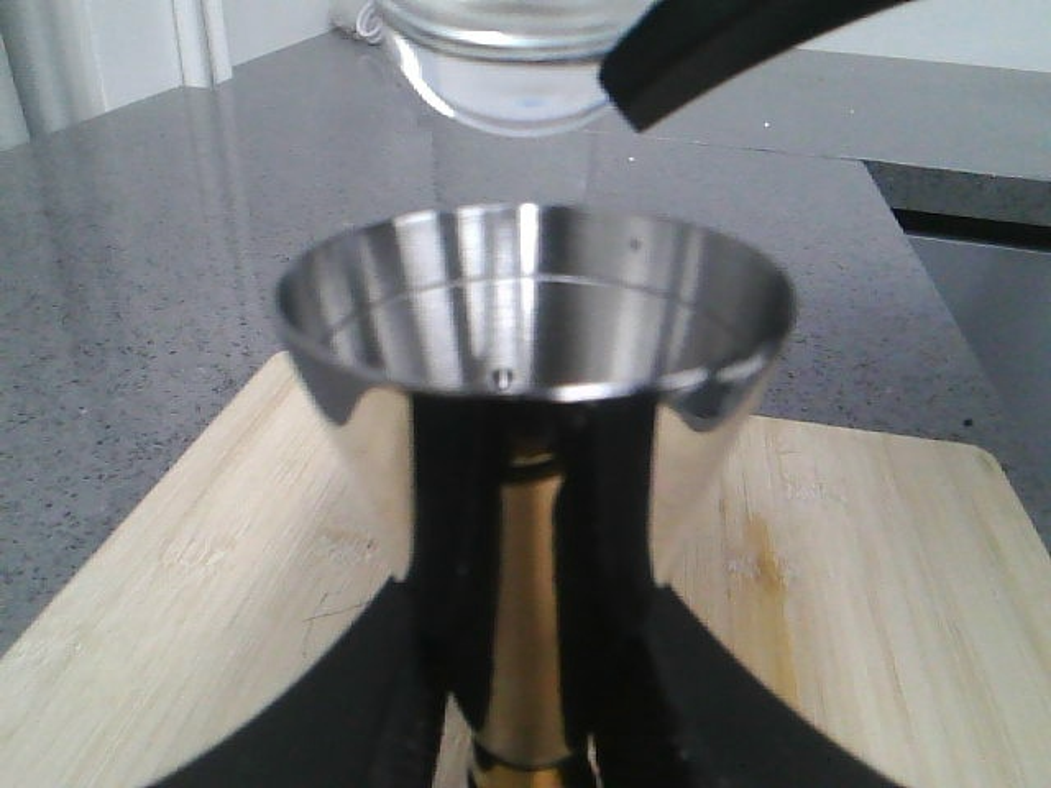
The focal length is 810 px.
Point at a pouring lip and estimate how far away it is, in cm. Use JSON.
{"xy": [743, 368], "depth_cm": 6.5}
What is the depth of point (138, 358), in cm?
35.5
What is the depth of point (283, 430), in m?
0.28
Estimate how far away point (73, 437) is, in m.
0.30
